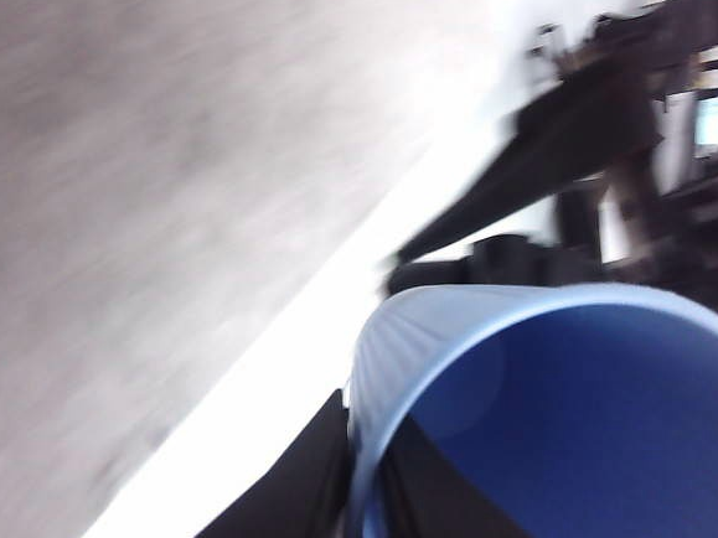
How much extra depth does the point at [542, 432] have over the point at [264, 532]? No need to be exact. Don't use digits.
Eighty-three millimetres
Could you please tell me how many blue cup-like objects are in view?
Just one.
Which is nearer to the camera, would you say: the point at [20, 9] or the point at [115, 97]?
The point at [20, 9]
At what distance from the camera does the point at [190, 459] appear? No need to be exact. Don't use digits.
Two hundred ninety-six millimetres
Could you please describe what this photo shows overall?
A blue, rounded, cup-like object with an open rim fills the lower right of the view, with dark gripper-like parts just below it. Behind it are a pale, mottled surface with a bright white band along its edge, and some dark, blurry equipment at the upper right.
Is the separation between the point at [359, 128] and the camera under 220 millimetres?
No
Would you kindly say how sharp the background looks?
The background is quite blurry, with little fine detail visible.
